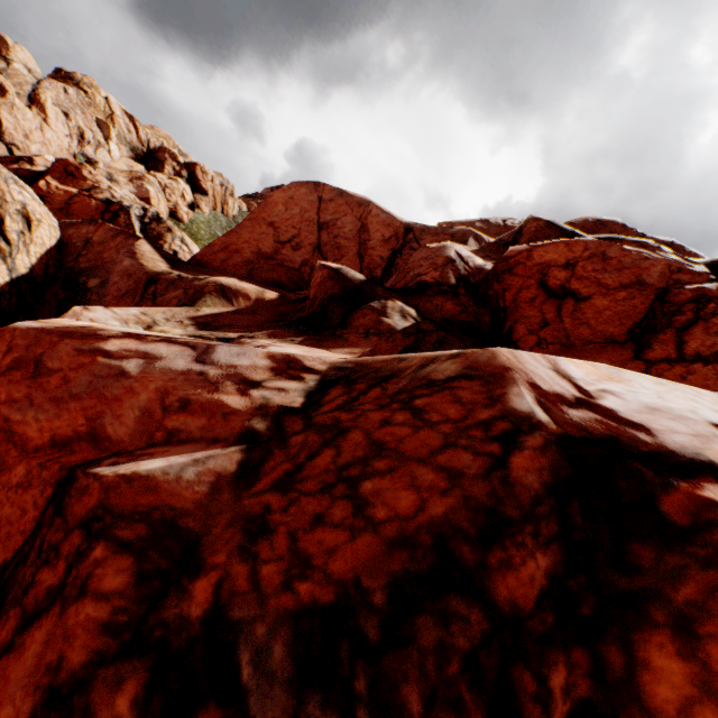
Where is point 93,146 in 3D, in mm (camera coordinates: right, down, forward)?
(-29031, -23262, 39281)

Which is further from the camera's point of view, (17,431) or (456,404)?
(17,431)

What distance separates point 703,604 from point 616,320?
1144cm

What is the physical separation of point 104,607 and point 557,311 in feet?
46.5

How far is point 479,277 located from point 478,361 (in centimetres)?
1390

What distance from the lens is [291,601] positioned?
9.87 ft

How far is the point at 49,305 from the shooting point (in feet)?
63.4

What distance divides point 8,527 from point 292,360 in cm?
424

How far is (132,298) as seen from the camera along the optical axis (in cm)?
1725

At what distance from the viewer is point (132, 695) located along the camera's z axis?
279cm

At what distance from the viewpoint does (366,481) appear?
145 inches

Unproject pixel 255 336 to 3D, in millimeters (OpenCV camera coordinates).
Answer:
(-3631, -805, 12562)

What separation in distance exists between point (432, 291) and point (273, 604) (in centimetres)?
1494

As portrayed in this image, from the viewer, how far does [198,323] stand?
536 inches

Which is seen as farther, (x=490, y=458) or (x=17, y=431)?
(x=17, y=431)

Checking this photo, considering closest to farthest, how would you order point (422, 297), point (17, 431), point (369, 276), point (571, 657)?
point (571, 657)
point (17, 431)
point (422, 297)
point (369, 276)

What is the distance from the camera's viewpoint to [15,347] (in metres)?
5.46

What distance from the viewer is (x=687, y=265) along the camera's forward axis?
12.7m

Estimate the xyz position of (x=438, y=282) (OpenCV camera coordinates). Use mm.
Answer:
(3676, -3572, 16688)

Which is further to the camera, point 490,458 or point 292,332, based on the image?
point 292,332

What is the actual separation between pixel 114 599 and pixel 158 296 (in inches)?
637

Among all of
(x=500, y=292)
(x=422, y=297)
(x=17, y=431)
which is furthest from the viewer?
(x=422, y=297)

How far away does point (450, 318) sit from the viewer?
15703mm
